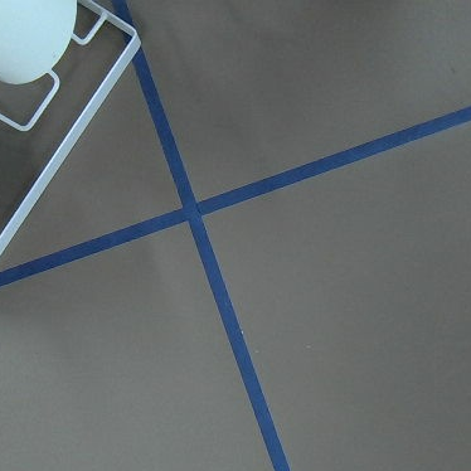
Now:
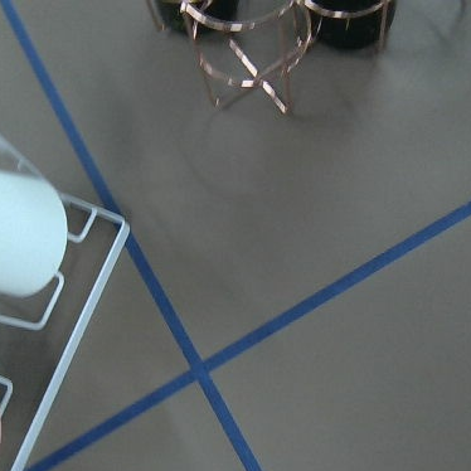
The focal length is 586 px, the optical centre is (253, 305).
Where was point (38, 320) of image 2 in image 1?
[24, 123]
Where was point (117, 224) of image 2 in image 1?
[127, 36]
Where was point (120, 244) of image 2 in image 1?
[127, 59]
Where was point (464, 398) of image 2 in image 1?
[455, 293]
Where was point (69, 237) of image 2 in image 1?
[73, 36]
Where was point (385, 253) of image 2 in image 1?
[412, 128]
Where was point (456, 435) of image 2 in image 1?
[438, 327]
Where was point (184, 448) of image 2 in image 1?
[161, 288]
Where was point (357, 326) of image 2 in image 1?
[364, 199]
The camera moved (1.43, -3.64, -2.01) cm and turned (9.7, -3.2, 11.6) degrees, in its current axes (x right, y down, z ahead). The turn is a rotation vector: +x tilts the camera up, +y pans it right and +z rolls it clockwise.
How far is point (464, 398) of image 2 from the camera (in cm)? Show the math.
In image 1: (455, 293)
Lens distortion: small
Without the rotation = (455, 293) rotated by (-9.7, 3.2, -11.6) degrees = (497, 348)
Parallax in y = 348 - 398 = -50 px
Pixels from centre = 348 - 305 = 43 px
Depth = (focal length * move down - pixels from centre * move ahead) / parallax = (586 * (-3.64) - 43 * (-2.01)) / (-50) = (-2133.04 - (-86.43)) / (-50) = -2046.61 / (-50) = 40.9 cm
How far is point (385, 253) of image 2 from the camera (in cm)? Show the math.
In image 1: (412, 128)
Lens distortion: small
Without the rotation = (412, 128) rotated by (-9.7, 3.2, -11.6) degrees = (412, 199)
Parallax in y = 199 - 253 = -54 px
Pixels from centre = 199 - 305 = -106 px
Depth = (focal length * move down - pixels from centre * move ahead) / parallax = (586 * (-3.64) - (-106) * (-2.01)) / (-54) = (-2133.04 - 213.06) / (-54) = -2346.1 / (-54) = 43.4 cm
